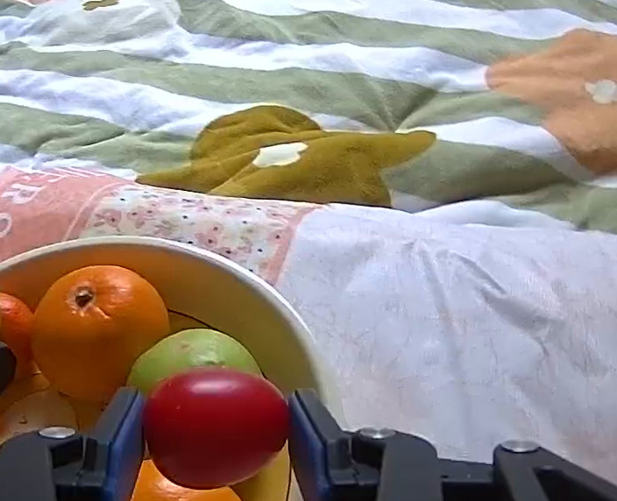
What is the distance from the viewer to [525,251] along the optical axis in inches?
12.68

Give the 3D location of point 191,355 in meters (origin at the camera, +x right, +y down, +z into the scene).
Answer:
(-0.040, 0.036, 0.221)

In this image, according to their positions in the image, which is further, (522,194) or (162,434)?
(522,194)

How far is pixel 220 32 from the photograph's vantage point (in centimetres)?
83.5

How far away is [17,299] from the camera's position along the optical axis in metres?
0.27

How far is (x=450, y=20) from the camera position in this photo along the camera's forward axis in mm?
829

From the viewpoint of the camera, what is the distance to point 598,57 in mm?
758

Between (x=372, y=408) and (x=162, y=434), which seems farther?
(x=372, y=408)

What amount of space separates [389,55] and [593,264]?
524 mm

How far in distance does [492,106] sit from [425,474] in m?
0.67

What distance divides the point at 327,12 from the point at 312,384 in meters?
0.71

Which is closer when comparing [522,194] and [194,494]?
[194,494]

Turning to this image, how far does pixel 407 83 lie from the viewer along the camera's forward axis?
741 mm

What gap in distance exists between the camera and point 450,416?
10.07 inches

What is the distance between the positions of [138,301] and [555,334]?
182 millimetres

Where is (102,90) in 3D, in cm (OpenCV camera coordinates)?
(-25.0, -19.9, 76.0)

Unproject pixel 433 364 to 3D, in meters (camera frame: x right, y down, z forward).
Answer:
(0.054, 0.048, 0.273)

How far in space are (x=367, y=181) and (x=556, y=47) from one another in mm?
375

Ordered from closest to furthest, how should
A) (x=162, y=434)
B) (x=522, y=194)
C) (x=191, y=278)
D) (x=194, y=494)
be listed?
(x=162, y=434), (x=194, y=494), (x=191, y=278), (x=522, y=194)

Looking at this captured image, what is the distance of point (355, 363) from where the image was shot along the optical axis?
0.904 feet

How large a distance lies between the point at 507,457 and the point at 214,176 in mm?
565

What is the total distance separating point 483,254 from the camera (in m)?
0.32

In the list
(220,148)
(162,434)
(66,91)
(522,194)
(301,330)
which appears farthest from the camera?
(66,91)
